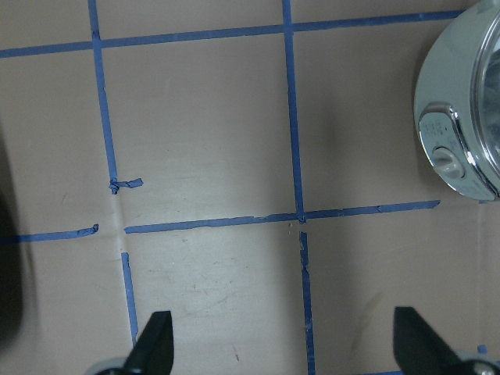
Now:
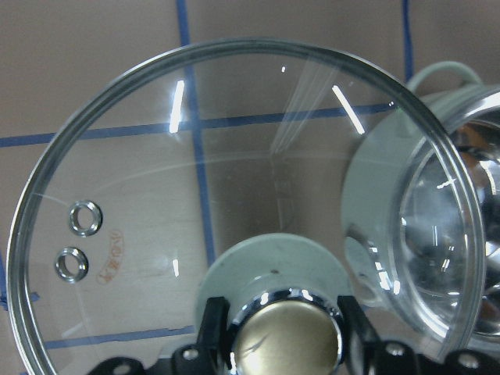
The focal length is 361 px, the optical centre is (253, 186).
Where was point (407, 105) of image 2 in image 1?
moved
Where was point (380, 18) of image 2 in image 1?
out of view
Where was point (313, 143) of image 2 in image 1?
[390, 46]
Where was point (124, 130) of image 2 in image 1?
[223, 32]
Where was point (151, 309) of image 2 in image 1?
[239, 197]
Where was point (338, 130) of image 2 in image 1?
[413, 34]
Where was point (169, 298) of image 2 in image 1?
[255, 187]
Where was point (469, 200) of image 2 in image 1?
out of view
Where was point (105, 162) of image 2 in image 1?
[206, 61]
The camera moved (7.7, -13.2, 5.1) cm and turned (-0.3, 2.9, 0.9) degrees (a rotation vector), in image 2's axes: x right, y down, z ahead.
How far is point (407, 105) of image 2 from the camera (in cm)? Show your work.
Same point in image 1: it moved, so can't triangulate
Depth by eye ≈ 18.3 cm
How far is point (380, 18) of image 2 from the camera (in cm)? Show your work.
Same point in image 1: out of view, so can't triangulate
Depth by eye ≈ 39.3 cm
